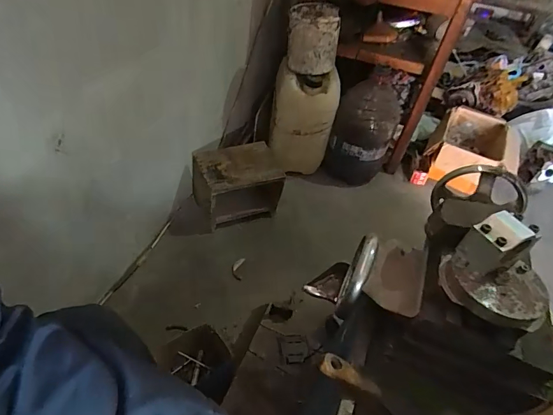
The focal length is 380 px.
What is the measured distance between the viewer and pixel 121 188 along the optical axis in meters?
1.024

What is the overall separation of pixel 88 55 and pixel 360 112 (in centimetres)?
103.3

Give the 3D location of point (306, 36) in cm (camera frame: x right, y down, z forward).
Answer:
(9.6, -58.0, 131.9)

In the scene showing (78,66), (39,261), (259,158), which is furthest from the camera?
(259,158)

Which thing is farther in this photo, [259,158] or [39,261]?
[259,158]

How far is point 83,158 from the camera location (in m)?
0.907

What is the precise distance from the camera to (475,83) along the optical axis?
193.7cm

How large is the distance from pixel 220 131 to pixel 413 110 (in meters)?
0.797

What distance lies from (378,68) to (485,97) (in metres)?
0.735

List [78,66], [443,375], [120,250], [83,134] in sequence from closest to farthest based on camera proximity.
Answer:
1. [443,375]
2. [78,66]
3. [83,134]
4. [120,250]

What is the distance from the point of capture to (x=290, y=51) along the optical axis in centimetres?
139.7

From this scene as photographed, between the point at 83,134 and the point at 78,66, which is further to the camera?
the point at 83,134

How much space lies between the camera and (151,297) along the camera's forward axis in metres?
1.191

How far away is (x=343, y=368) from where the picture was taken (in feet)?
1.543

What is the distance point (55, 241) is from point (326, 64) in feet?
3.532

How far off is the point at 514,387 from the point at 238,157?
3.420ft

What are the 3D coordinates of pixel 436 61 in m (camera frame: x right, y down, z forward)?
(0.589, -0.546, 1.504)

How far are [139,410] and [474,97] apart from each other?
205.7cm

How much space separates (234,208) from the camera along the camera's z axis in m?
1.341

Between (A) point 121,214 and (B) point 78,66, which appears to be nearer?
(B) point 78,66

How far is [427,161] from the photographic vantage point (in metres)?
1.706

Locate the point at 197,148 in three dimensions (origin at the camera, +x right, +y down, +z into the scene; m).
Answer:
(-0.311, -0.227, 1.446)

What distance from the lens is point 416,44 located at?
1.728 meters
